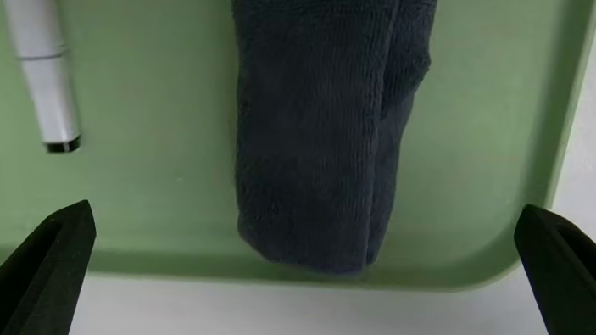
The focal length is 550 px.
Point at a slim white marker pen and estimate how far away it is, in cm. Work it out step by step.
Position in the image: (41, 49)
Endpoints: (15, 48), (62, 38)
Span in pixels = √((62 - 15)² + (48 - 38)²) = 48 px
Real span ≈ 1.6 cm
Distance from the camera = focal length × real span / span in pixels = 550 × 1.6 / 48 = 18.3 cm
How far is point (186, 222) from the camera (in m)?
0.238
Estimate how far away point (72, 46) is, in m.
0.208
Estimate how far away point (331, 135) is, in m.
0.163
